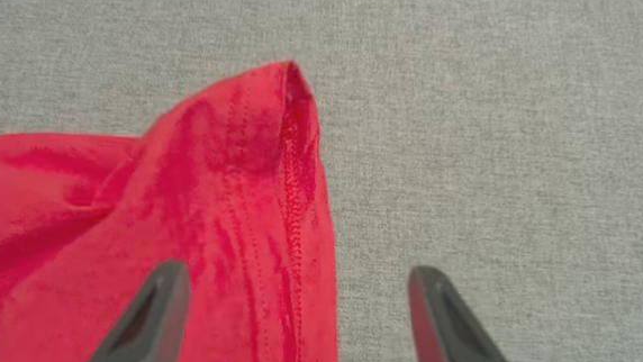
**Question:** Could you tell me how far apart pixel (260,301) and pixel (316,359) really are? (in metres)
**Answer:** ~0.026 metres

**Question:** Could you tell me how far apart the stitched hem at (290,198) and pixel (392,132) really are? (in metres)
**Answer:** ~0.051 metres

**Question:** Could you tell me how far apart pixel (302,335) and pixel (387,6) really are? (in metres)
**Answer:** ~0.153 metres

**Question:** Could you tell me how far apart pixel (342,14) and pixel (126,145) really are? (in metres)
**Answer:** ~0.112 metres

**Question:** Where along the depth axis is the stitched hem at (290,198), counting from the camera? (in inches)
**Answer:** ~7.8 inches

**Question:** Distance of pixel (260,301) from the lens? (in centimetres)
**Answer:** ~17.8 centimetres

